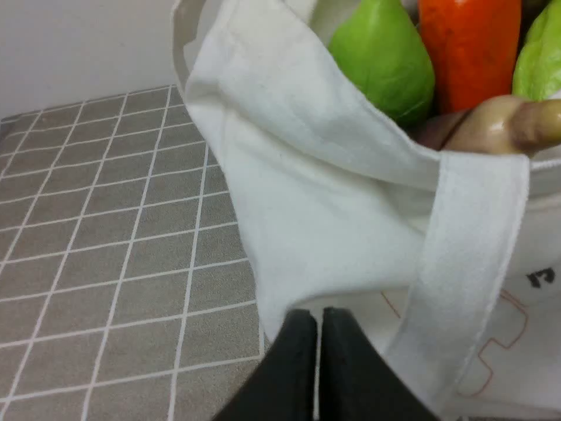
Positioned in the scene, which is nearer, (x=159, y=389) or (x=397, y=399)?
(x=397, y=399)

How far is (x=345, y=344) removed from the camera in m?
0.095

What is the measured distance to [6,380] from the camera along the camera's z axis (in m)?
0.305

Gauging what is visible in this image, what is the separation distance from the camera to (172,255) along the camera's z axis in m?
0.362

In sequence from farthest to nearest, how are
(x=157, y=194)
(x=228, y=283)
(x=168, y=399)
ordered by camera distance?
(x=157, y=194)
(x=228, y=283)
(x=168, y=399)

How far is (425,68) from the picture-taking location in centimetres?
21.2

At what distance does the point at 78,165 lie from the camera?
478 millimetres

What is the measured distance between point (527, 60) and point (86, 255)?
0.997ft

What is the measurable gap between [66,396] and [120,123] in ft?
0.993

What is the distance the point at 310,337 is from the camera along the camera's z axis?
3.90 inches

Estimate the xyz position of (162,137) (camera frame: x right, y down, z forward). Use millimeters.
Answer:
(-107, -67, 490)

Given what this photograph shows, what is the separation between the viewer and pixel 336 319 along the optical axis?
10.6cm

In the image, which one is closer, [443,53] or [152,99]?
[443,53]

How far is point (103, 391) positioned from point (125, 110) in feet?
1.090

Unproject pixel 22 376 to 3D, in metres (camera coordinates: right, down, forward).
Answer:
(-0.145, 0.093, 0.305)

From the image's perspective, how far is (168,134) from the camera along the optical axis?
1.616ft

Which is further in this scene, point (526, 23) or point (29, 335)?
point (29, 335)

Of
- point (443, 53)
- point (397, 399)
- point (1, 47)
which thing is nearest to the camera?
point (397, 399)

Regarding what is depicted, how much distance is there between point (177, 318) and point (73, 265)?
0.333ft

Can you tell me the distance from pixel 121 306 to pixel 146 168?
155 millimetres

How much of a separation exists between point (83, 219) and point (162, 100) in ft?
0.607

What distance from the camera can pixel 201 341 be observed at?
0.300 meters

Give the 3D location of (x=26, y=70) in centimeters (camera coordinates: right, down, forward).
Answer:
(-26.0, -14.3, 55.9)
